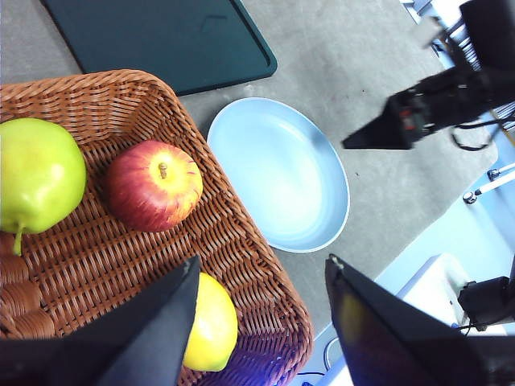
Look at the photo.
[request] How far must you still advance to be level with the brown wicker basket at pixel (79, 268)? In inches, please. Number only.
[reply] 5
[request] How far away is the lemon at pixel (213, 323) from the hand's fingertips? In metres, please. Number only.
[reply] 0.03
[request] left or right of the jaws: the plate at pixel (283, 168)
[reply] right
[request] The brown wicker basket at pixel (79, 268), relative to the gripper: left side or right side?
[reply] left
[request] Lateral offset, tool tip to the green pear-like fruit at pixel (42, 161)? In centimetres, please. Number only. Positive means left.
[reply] +14
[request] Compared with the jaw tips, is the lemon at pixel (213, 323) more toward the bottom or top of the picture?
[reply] Bottom
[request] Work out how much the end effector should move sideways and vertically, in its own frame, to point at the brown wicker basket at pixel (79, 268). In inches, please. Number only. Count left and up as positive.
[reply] [+6, -3]
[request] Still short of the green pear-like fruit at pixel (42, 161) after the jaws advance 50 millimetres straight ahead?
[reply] Yes
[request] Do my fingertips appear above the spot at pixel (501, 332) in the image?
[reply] Yes
